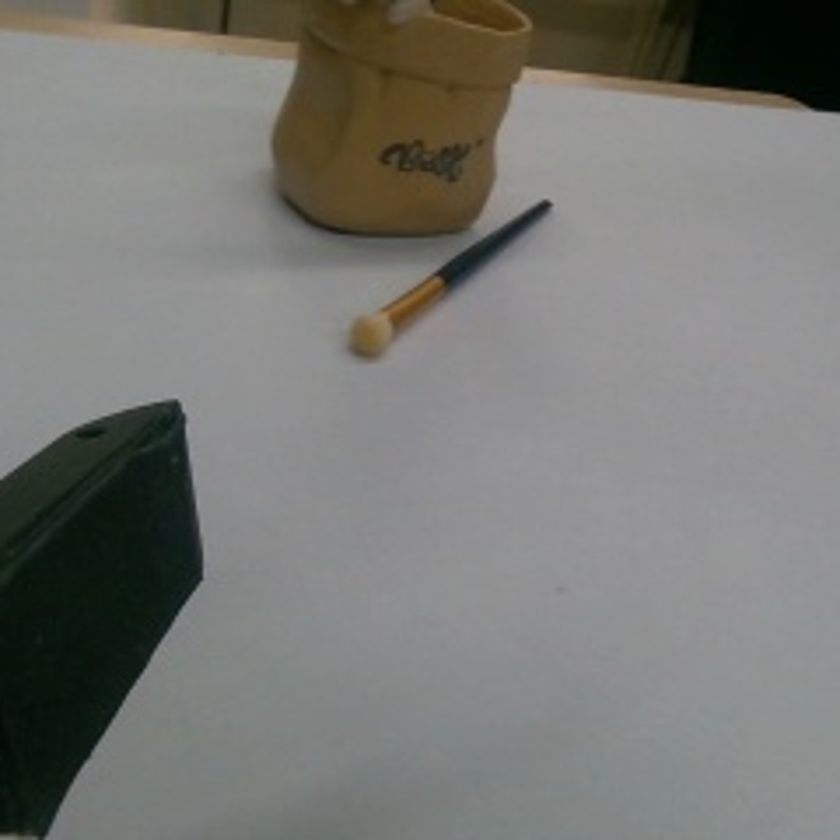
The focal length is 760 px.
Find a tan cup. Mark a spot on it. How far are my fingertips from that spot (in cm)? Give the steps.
Where the fingertips would meet: at (560, 433), depth ≈ 11.2 cm
Tan cup: at (397, 96), depth ≈ 24.5 cm
Ahead = object depth − fingertip depth = 24.5 − 11.2 = 13.3 cm
Right of the fingertips ≈ -4.1 cm
Down from the fingertips ≈ -10.6 cm
Straight-line distance = √(ahead² + right² + down²) = √(13.3² + (-4.1)² + (-10.6)²) = 17.5 cm
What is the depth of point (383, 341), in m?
0.22
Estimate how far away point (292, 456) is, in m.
0.18
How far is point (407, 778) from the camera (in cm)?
13.3
